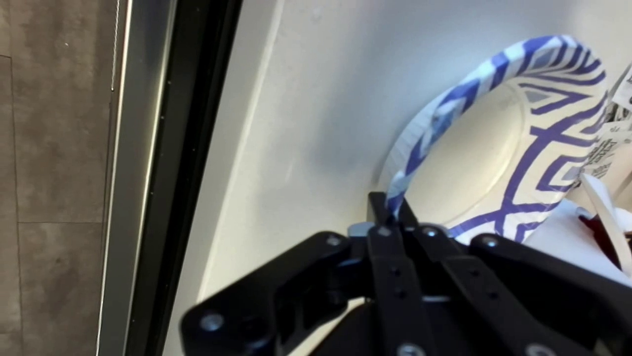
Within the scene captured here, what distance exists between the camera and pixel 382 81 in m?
0.158

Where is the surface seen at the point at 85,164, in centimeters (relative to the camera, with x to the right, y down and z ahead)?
(-61.4, -3.8, 95.9)

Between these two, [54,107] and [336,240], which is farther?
[54,107]

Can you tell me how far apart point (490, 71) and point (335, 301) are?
0.101 meters

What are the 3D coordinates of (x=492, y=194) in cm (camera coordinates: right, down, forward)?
(10.8, 0.9, 22.4)

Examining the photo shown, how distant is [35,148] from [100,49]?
0.302 meters

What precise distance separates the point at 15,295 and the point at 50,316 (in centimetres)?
13.8

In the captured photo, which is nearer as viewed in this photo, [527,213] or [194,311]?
[194,311]

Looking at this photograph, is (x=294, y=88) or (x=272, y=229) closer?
(x=294, y=88)

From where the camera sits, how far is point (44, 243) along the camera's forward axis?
1.040m

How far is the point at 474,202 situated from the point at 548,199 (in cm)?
4.1

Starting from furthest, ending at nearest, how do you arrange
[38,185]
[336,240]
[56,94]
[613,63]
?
[38,185], [56,94], [613,63], [336,240]

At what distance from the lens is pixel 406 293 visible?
0.089 meters

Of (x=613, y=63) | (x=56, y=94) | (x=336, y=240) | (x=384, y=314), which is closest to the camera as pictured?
(x=384, y=314)

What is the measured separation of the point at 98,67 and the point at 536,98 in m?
0.937

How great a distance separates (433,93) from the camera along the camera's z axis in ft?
0.573

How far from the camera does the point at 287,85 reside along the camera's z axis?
0.141 m

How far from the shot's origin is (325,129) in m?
0.160

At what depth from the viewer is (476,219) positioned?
22.7 cm

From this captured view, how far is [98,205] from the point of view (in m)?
1.036

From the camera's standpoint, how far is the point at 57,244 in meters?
1.054

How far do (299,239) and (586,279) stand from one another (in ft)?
0.414

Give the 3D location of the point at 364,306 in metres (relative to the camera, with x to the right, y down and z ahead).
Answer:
(0.012, 0.033, 0.095)
